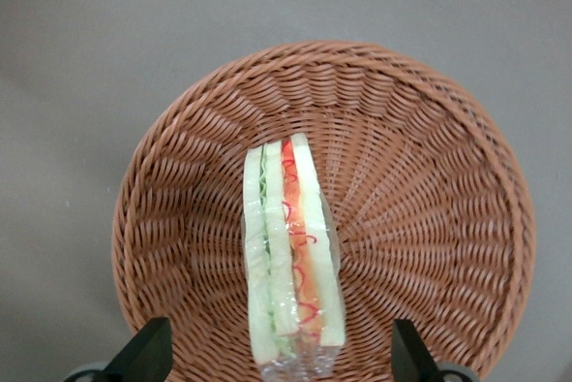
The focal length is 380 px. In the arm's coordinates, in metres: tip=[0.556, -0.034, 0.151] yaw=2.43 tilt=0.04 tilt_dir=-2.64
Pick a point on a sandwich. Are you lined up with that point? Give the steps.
Sandwich: pixel (290, 257)
Spot straight below the gripper: (288, 296)
Offset right in the image ≈ 0.002 m
Offset up in the image ≈ 0.016 m
Image right, in the arm's axes = (cos(yaw), sin(yaw)) = (cos(2.43), sin(2.43)) = (-0.757, 0.653)
Image up, in the arm's axes = (-sin(yaw), cos(yaw)) = (-0.653, -0.757)
Move = offset right × image right + offset up × image up = 0.002 × (-0.757, 0.653) + 0.016 × (-0.653, -0.757) = (-0.012, -0.011) m
Goal = tip + move = (0.556, -0.034) + (-0.012, -0.011) = (0.544, -0.045) m
Length of the move = √((-0.012)² + (-0.011)²) = 0.016 m
Lined up (within 0.02 m)? 0.016 < 0.02, so yes
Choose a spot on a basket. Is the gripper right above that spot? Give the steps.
Basket: pixel (426, 191)
Spot straight below the gripper: (288, 296)
Offset right in the image ≈ 0.106 m
Offset up in the image ≈ 0.044 m
Image right, in the arm's axes = (cos(yaw), sin(yaw)) = (cos(2.43), sin(2.43)) = (-0.757, 0.653)
Image up, in the arm's axes = (-sin(yaw), cos(yaw)) = (-0.653, -0.757)
Move = offset right × image right + offset up × image up = 0.106 × (-0.757, 0.653) + 0.044 × (-0.653, -0.757) = (-0.109, 0.036) m
Goal = tip + move = (0.556, -0.034) + (-0.109, 0.036) = (0.447, 0.002) m
Length of the move = √((-0.109)² + 0.036²) = 0.115 m
Lined up (within 0.02 m)? 0.115 ≥ 0.02, so no
